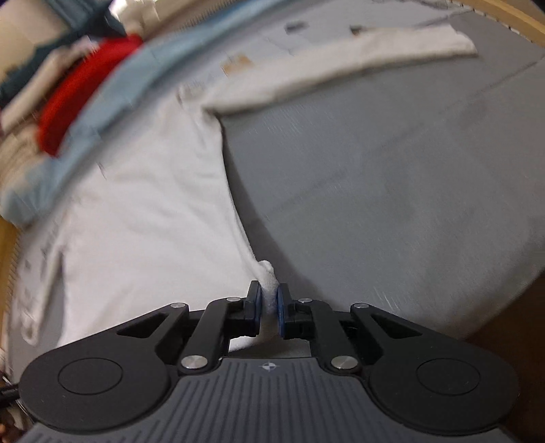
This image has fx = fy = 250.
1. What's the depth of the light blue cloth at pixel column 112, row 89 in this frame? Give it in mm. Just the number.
677
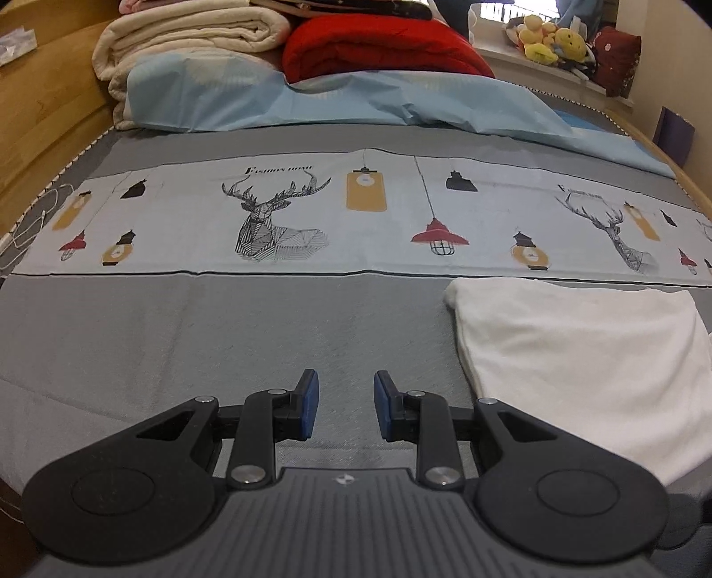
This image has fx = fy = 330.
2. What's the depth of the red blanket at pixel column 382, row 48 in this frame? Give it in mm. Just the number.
657
